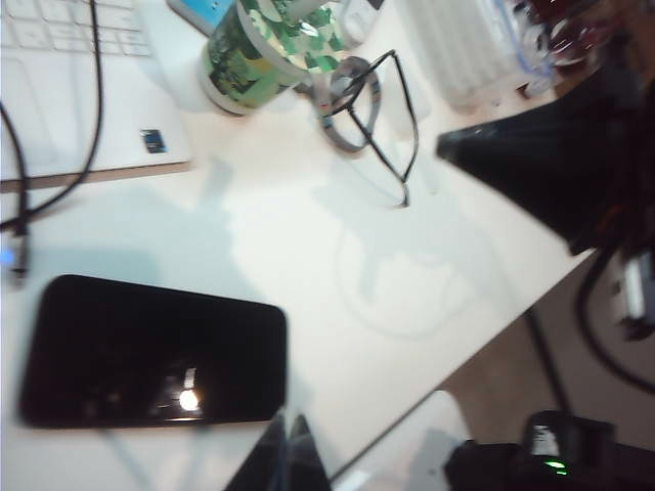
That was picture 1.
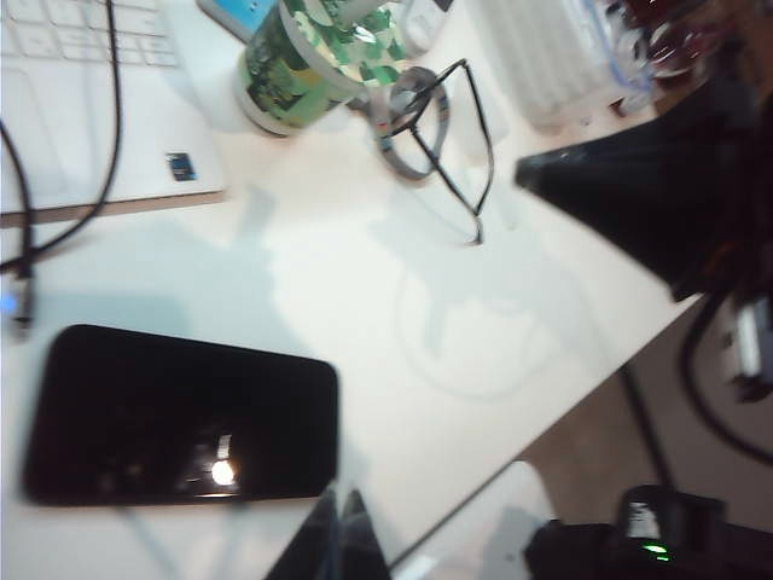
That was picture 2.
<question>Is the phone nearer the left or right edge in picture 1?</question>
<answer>Left.</answer>
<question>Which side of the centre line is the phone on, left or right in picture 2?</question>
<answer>Left.</answer>
